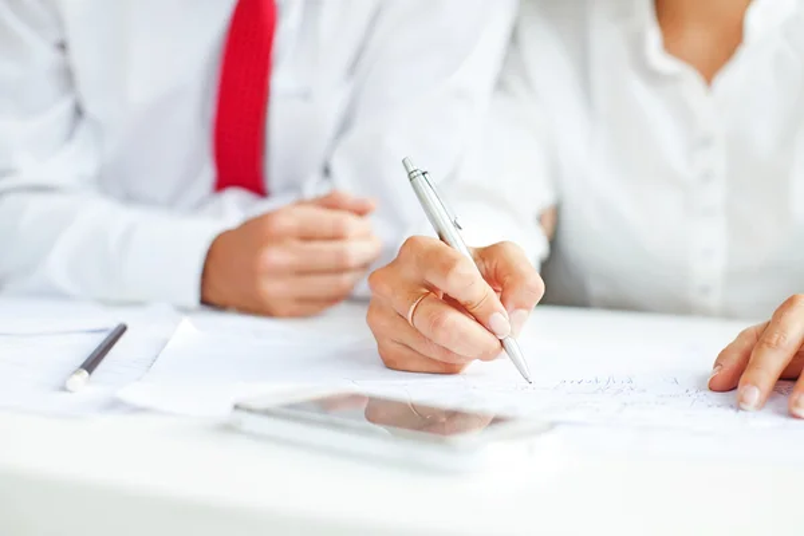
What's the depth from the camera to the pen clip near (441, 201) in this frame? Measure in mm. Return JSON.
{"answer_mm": 764}

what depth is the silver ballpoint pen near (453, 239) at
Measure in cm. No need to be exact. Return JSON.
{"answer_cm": 76}

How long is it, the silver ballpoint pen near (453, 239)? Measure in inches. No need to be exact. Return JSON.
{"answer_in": 5}

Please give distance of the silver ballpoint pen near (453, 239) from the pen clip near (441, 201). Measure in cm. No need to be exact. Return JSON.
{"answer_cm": 2}

